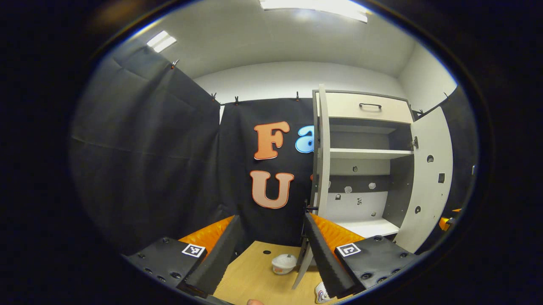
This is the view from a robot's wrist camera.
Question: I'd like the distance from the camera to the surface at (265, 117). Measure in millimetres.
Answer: 1029 millimetres

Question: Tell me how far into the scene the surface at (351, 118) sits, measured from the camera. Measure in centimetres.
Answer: 51.1 centimetres

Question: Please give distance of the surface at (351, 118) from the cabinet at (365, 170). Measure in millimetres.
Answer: 395 millimetres

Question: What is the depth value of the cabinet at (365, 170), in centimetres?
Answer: 67.7 centimetres

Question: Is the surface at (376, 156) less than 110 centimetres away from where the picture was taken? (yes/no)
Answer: Yes

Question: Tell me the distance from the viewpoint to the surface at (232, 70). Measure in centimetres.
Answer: 189.4 centimetres

